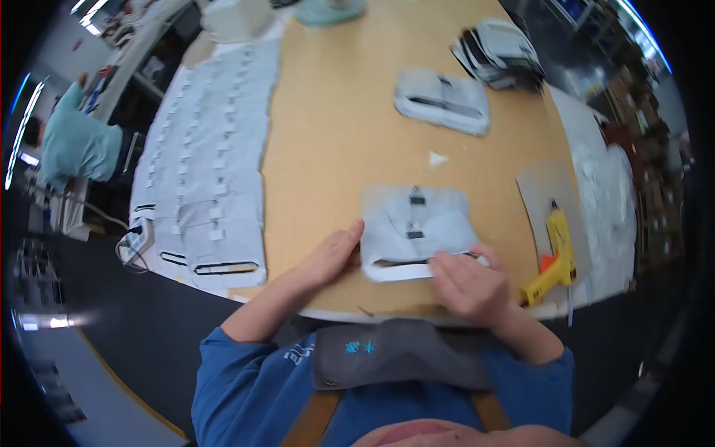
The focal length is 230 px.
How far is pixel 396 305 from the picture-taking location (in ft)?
1.187

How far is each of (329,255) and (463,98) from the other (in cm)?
41.9

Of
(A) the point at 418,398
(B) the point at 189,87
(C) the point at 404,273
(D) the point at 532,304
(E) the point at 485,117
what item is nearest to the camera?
(A) the point at 418,398

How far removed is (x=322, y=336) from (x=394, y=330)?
96mm

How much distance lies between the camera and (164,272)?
1.359ft

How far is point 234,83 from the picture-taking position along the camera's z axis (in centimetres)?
44.8

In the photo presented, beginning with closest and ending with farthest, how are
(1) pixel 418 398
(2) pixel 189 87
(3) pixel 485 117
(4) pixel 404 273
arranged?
(1) pixel 418 398, (4) pixel 404 273, (3) pixel 485 117, (2) pixel 189 87

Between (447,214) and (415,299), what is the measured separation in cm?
15.4

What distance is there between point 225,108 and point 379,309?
54.2 cm

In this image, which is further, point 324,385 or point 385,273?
point 385,273

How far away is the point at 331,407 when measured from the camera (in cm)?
16.7

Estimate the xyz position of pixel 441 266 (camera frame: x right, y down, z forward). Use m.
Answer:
(0.113, 0.058, 0.261)

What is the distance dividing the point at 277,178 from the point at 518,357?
49.7 centimetres

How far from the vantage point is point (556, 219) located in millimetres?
319

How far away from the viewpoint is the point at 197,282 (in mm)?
397

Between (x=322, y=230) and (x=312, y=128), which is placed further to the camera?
(x=312, y=128)

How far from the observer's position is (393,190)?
39.1 centimetres

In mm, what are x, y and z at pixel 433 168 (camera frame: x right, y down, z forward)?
(153, -90, 393)

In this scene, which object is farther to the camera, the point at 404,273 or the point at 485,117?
the point at 485,117

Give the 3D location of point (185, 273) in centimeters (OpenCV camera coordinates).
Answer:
(-36.0, 12.0, 40.1)

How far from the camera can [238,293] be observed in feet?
1.265

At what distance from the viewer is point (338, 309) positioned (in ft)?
1.248

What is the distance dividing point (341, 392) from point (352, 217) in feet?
0.888
